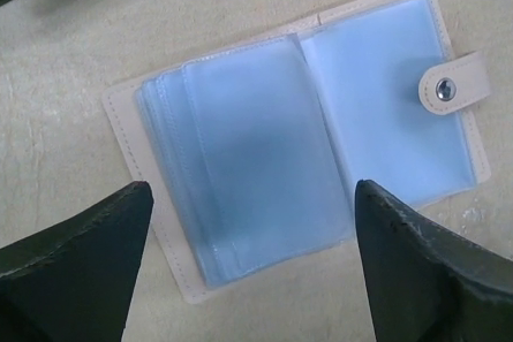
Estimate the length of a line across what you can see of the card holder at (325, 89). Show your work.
True span ~ 10.1 cm
Opposite edges: (272, 32), (352, 232)
Apparent span = sqrt((352 - 272)**2 + (232 - 32)**2) = 215 px
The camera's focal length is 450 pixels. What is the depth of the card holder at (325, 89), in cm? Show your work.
Depth = focal length * true span / apparent span = 450 * 10.1 / 215 = 21.1 cm
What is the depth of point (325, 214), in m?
0.212
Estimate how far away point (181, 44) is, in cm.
19.6
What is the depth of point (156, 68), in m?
0.195
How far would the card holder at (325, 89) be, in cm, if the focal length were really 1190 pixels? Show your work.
Depth = focal length * true span / apparent span = 1190 * 10.1 / 215 = 55.9 cm
